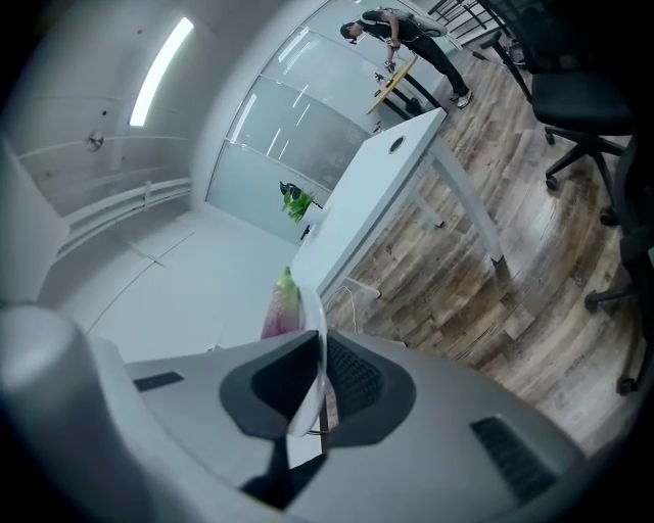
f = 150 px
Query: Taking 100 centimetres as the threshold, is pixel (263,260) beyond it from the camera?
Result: Yes.
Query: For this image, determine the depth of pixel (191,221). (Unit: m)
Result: Around 2.027 metres.
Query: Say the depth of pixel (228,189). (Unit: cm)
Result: Around 217.0 centimetres.
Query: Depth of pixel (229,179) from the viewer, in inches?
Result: Around 82.3 inches.
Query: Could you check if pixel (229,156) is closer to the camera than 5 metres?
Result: Yes.
